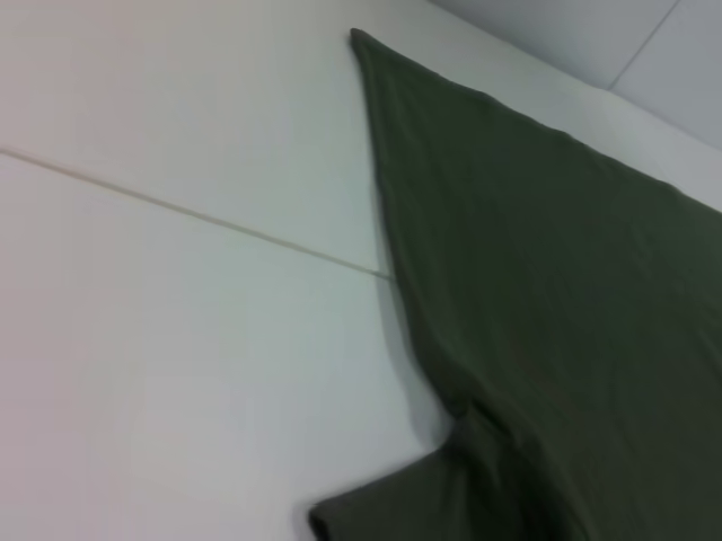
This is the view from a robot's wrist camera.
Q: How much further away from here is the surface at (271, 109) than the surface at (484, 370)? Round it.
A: ~10 cm
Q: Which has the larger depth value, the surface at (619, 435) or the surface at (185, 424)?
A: the surface at (619, 435)
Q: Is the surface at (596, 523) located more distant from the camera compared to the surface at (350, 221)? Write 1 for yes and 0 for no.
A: 0
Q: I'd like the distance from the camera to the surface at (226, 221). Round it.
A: ~32 cm
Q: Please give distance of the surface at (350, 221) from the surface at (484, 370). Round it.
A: ~11 cm
